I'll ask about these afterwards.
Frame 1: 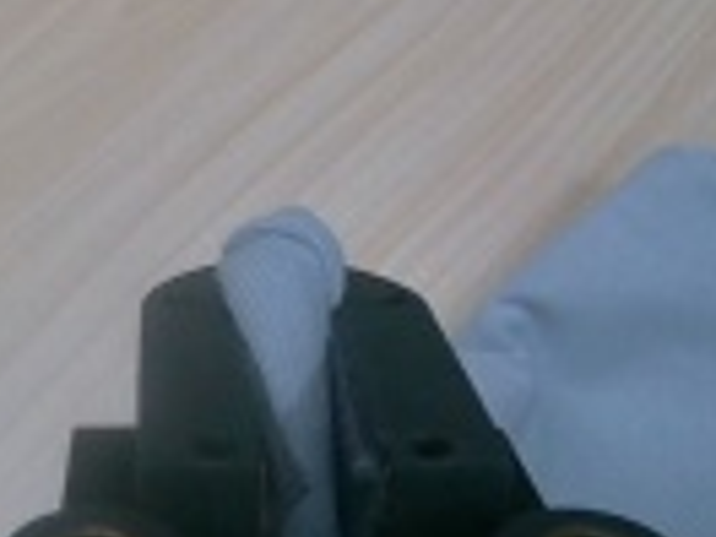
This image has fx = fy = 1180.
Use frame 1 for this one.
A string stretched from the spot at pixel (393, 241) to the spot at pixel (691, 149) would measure 8 centimeters.
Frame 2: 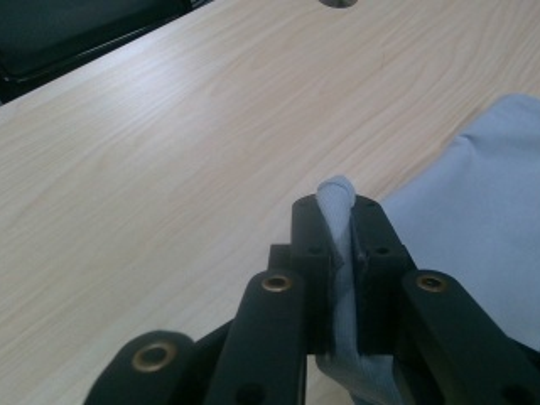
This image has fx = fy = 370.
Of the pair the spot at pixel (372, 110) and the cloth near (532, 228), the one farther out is the spot at pixel (372, 110).
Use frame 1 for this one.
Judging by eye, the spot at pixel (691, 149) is 33 centimeters from the camera.
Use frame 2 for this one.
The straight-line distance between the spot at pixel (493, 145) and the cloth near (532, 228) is 8 centimeters.
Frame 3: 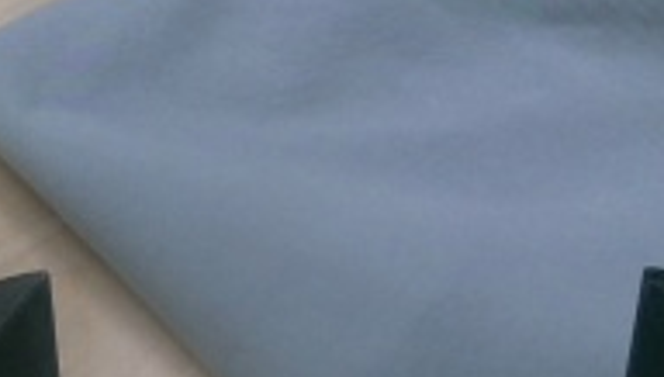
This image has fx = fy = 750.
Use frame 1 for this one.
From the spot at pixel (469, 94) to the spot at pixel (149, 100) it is 9 centimeters.
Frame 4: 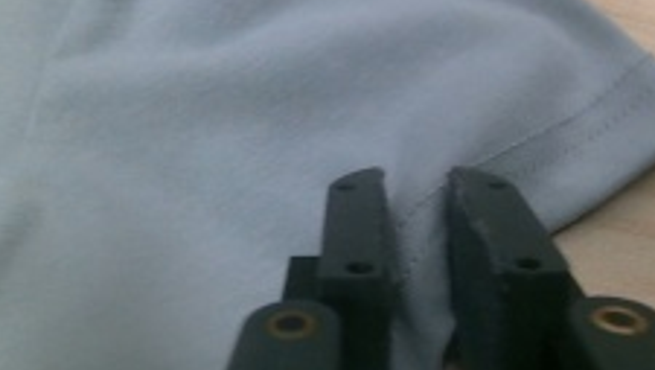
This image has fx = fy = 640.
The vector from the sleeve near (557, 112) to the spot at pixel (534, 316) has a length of 5 centimeters.
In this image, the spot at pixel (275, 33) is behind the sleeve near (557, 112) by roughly 2 centimeters.
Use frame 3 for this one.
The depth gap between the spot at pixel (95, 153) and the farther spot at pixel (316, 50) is 3 centimeters.
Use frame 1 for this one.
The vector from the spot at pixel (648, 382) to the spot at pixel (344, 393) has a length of 21 centimeters.
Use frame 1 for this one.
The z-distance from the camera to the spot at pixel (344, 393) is 9 centimeters.
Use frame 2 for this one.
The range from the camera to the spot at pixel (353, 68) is 35 centimeters.
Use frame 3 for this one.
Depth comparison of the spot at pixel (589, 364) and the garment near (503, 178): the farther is the garment near (503, 178).
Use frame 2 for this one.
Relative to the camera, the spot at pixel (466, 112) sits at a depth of 32 centimeters.
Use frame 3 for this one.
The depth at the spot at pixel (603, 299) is 16 centimeters.
